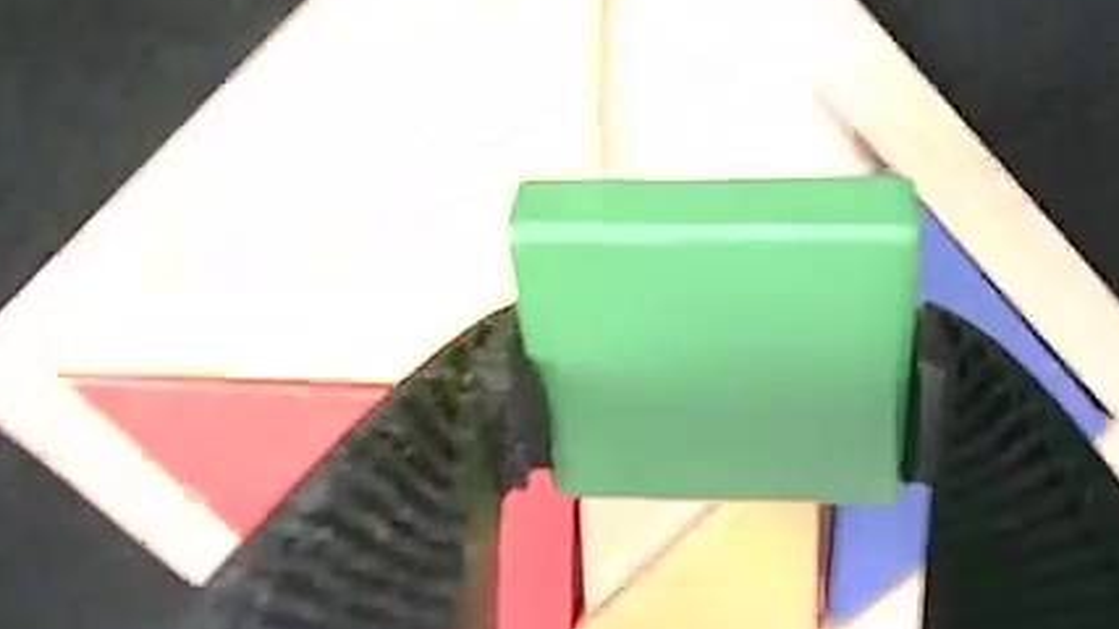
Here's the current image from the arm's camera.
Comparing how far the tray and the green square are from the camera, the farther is the tray.
